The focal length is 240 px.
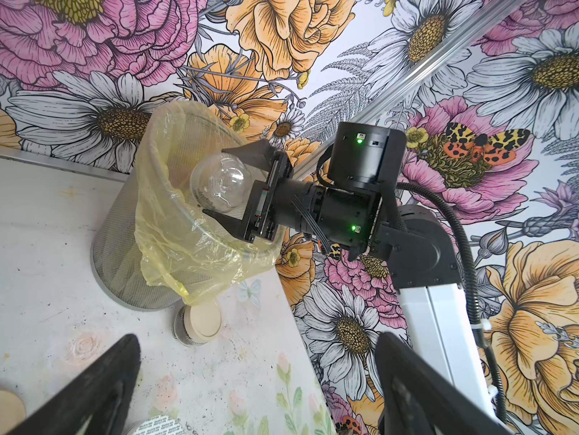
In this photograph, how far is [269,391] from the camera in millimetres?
577

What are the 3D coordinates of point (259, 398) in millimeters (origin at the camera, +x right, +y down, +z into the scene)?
(-69, 375, 545)

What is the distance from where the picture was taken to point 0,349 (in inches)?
10.66

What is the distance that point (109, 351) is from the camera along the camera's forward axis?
0.253ft

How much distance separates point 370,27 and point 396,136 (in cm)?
44.8

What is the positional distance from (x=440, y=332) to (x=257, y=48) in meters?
0.52

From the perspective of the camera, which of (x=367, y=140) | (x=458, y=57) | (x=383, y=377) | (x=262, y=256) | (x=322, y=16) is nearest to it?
(x=383, y=377)

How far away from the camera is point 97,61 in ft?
1.16

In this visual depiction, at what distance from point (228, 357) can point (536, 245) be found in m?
0.70

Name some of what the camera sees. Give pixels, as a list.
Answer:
- silver-white jar lid (155, 426)

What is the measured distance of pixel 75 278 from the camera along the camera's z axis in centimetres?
36.8

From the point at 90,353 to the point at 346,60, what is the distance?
0.75m

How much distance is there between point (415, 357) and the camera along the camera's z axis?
3.32 inches

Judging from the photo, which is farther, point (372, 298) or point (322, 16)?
point (372, 298)

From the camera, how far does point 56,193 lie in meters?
0.40

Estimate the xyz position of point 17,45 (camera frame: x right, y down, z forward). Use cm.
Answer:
(-38.4, -22.7, 29.4)

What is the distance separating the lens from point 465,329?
273 millimetres

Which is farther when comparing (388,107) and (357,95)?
(388,107)
